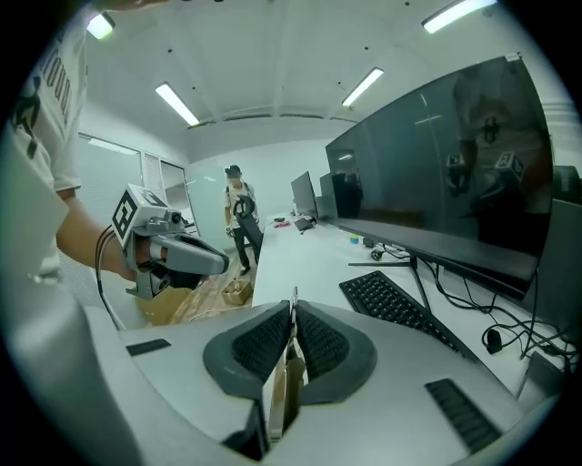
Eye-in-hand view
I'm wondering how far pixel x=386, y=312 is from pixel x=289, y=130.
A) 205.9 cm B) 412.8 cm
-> B
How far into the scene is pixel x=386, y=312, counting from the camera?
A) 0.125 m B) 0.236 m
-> B
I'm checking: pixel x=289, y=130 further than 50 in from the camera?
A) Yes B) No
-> A
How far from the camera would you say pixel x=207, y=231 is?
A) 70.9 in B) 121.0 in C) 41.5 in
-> B
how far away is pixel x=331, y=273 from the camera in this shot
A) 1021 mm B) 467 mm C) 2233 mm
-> B
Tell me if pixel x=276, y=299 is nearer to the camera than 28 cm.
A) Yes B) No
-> B
